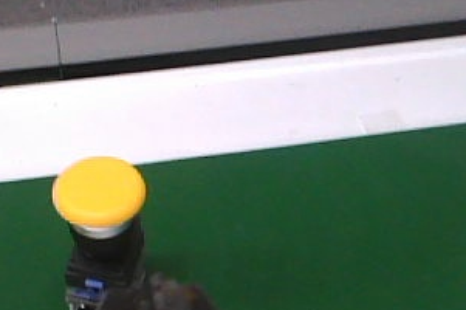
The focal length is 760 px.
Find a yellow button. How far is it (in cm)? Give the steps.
Position in the image: (99, 192)
Edge pixels: (53, 192), (144, 192)
Apparent span = 144 − 53 = 91 px
Physical span ≈ 3.9 cm
Depth = focal length × physical span ÷ apparent span = 760 × 3.9 ÷ 91 = 32.6 cm
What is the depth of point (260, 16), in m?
0.576
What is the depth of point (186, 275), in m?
0.370
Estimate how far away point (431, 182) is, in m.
0.407
